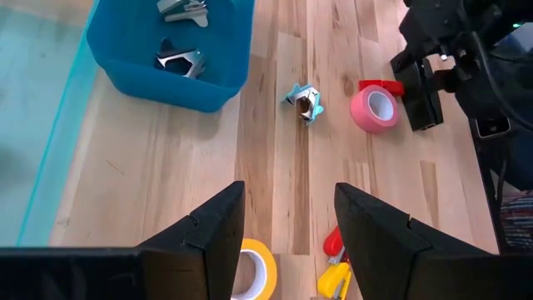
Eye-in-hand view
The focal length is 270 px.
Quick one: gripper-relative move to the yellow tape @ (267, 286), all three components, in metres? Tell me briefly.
Estimate: 0.011 m to the left, 0.136 m down and 0.085 m forward.
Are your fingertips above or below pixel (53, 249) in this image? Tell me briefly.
In the image, the fingertips are above pixel (53, 249).
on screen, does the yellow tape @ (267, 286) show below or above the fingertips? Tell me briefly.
In the picture, the yellow tape @ (267, 286) is below the fingertips.
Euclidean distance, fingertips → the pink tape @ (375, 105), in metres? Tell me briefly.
Around 0.300 m, I'd say.
